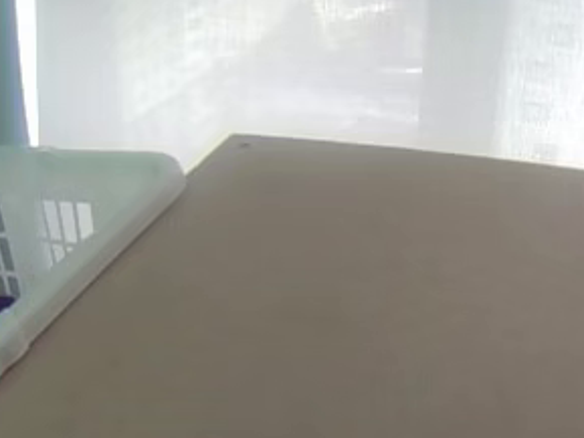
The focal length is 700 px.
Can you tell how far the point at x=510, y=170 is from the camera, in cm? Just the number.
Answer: 53.9
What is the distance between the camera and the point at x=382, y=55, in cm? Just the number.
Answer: 74.1
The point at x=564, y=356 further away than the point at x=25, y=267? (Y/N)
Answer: N
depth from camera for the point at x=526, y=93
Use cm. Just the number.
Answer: 70.8
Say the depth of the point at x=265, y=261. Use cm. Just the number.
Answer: 42.3
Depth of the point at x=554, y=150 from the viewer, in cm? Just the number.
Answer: 72.2
